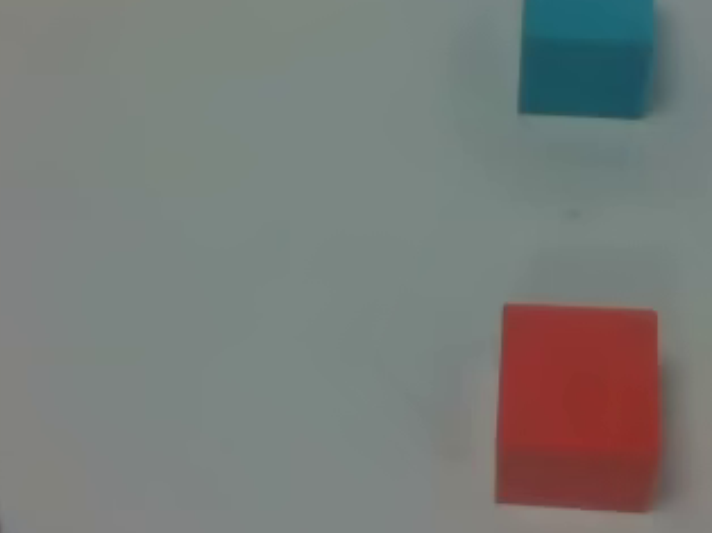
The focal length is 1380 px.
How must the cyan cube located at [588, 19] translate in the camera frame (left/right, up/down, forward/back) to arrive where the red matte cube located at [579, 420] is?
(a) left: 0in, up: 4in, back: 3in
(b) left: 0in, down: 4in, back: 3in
(b)
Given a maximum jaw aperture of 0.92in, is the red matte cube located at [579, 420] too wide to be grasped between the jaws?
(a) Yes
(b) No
(a)
